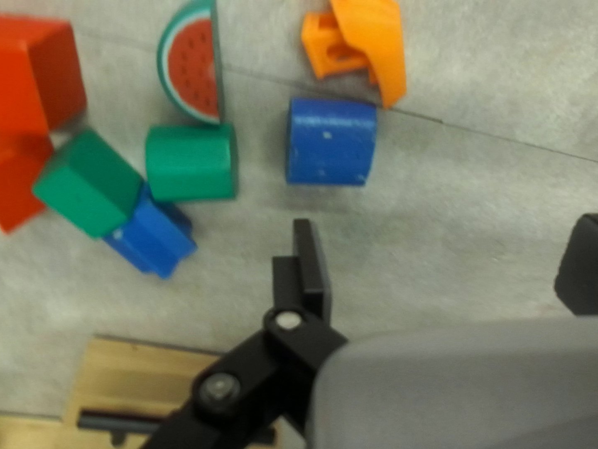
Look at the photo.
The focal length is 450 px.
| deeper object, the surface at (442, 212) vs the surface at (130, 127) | the surface at (442, 212) |
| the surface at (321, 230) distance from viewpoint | 29 cm |
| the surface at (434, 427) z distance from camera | 7 cm |
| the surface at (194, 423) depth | 9 cm |
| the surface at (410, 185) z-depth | 27 cm |
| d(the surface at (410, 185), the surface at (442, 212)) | 3 cm |
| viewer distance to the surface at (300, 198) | 27 cm |
